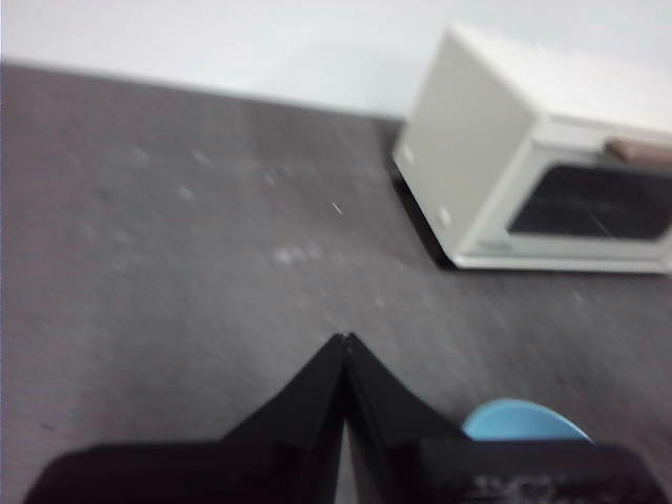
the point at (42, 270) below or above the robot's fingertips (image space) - Above.
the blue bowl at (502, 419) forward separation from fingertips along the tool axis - 0.170 m.
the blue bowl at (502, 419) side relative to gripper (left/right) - Right.
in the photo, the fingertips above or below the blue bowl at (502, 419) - Above.
